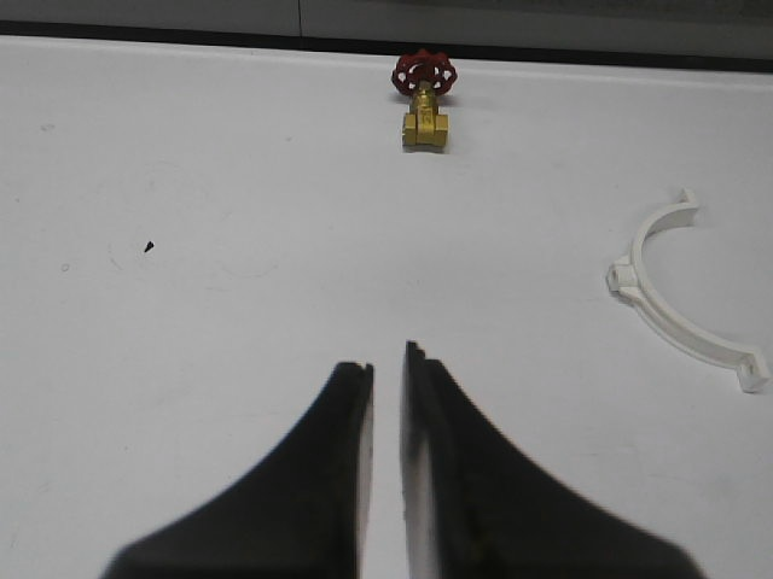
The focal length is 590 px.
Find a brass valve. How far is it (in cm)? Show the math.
Pixel: (423, 75)
Edges: (414, 144), (427, 53)
Span in the image = √((427 - 414)² + (144 - 53)²) = 92 px
Actual span ≈ 7.3 cm
Depth = focal length × actual span / span in the image = 590 × 7.3 / 92 = 46.8 cm
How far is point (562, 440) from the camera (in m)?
0.332
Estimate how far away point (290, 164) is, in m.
0.450
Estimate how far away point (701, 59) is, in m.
0.553
